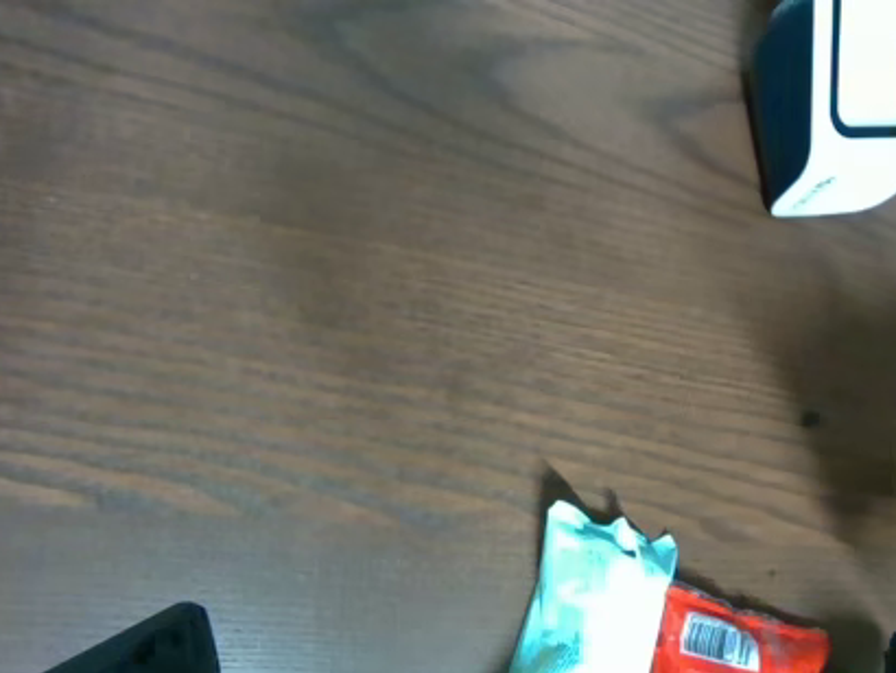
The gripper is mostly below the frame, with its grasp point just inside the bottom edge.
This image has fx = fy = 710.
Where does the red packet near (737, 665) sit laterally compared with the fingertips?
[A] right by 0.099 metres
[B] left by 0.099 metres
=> A
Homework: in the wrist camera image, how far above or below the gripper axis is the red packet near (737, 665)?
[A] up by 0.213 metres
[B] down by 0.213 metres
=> B
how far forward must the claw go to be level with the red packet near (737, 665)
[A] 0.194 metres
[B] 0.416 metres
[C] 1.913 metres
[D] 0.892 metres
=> A
